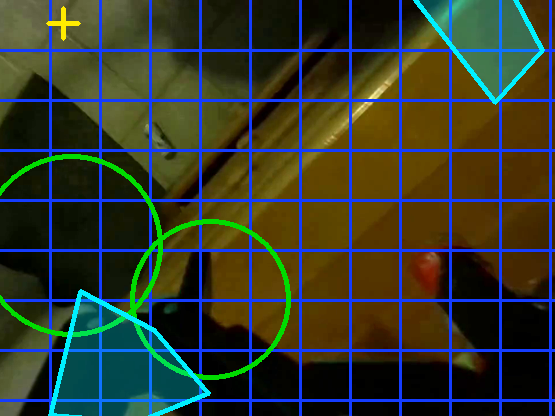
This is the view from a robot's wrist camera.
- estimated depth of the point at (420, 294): 39.0cm.
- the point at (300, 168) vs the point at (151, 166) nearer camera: The point at (300, 168).
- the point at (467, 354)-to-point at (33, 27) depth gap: 65.5cm.
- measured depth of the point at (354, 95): 34.3cm.
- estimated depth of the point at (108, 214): 120.8cm.
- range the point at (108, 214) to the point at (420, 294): 102.8cm.
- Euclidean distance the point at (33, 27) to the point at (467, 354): 121.3cm.
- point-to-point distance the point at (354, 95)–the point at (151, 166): 96.1cm.
